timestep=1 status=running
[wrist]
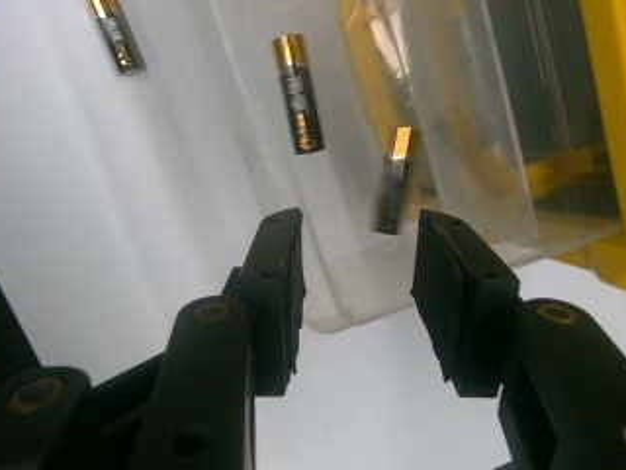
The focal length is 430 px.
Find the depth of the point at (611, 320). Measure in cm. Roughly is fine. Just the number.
38
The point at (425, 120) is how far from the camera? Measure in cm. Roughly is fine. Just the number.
22
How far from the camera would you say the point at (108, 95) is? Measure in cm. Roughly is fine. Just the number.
29
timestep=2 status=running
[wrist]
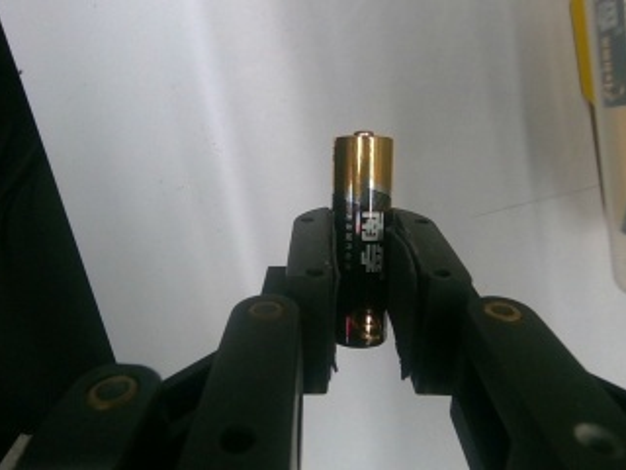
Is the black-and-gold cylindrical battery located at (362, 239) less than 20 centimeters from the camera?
Yep.
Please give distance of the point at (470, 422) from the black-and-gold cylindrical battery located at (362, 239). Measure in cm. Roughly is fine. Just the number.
4
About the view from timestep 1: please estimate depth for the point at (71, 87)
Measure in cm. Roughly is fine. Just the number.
28
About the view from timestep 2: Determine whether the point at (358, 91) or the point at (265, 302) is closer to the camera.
point at (265, 302)
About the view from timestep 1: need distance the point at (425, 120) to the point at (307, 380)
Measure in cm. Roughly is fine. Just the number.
23
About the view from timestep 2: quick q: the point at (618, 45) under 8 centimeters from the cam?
Nope.
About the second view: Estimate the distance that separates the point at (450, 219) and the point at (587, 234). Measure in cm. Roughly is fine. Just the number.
8
